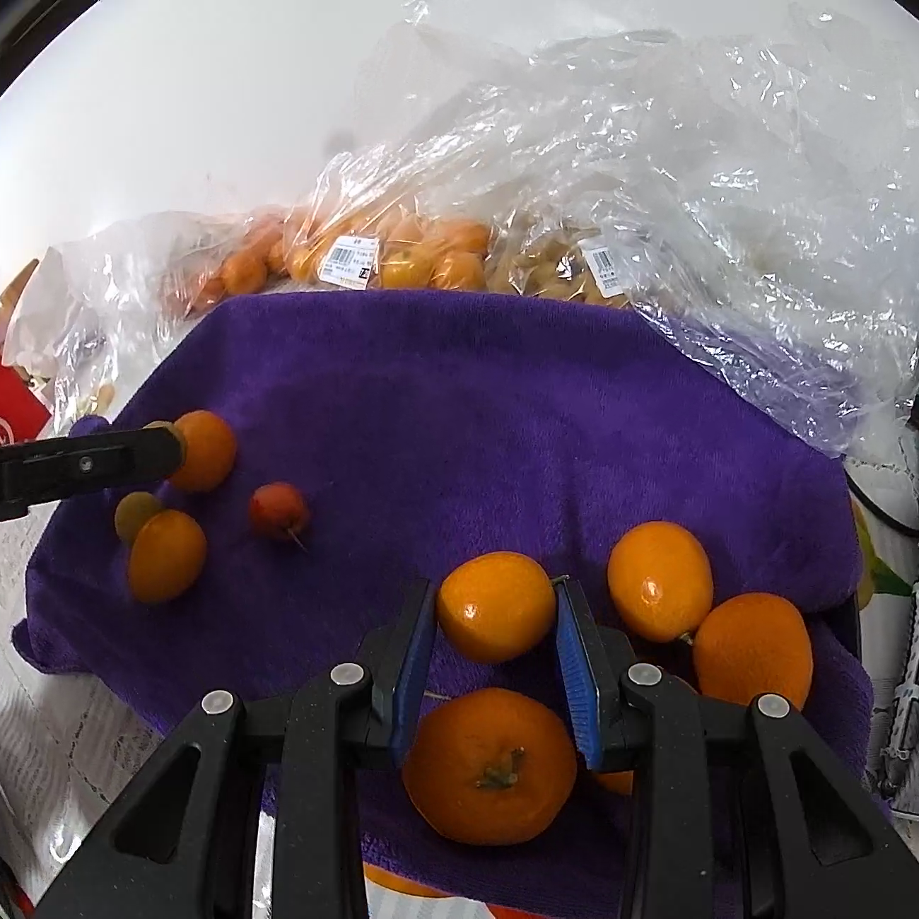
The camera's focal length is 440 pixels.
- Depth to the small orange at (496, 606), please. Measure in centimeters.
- 10.6 centimeters
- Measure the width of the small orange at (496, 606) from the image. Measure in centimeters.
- 3.1 centimeters
